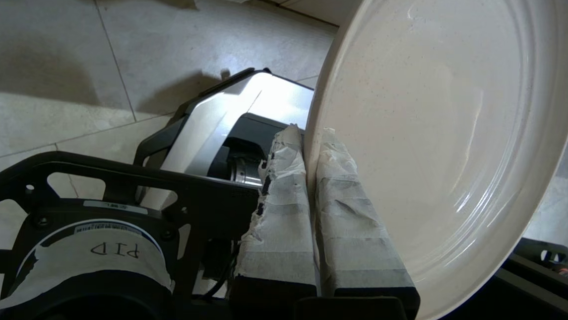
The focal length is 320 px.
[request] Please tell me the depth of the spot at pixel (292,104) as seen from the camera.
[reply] 69.8 cm.
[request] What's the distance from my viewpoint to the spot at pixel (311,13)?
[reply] 82.3 cm.
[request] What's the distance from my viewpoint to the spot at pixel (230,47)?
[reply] 84.1 cm.
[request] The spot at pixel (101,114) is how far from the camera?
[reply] 75.4 cm.
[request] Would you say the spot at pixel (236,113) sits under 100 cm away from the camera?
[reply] Yes.
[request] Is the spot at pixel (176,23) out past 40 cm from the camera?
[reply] Yes.
